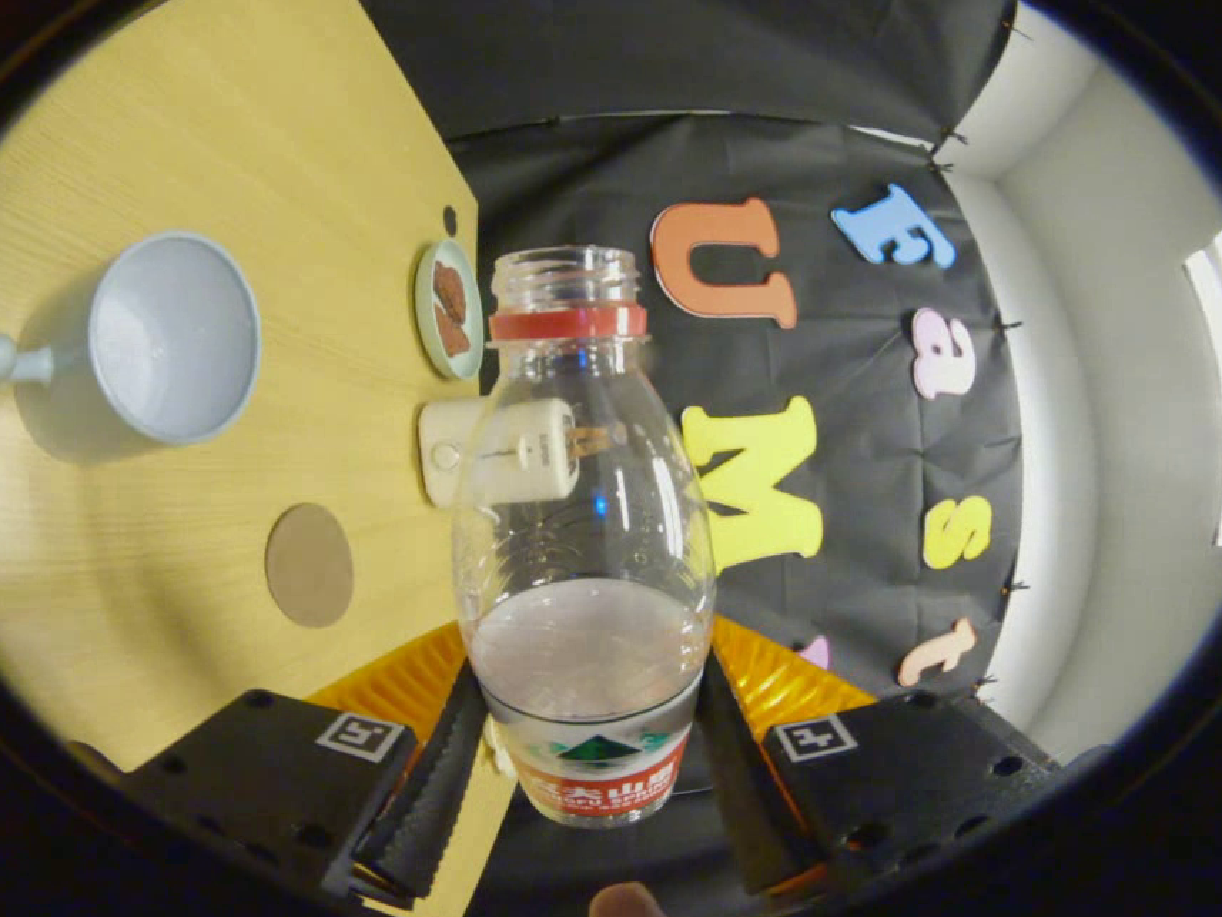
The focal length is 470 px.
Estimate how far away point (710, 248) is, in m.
0.898
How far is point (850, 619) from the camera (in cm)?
82.4
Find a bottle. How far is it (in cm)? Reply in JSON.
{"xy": [585, 572], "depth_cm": 8.9}
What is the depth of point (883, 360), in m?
0.891
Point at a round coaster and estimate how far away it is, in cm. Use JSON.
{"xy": [307, 546], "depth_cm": 28.3}
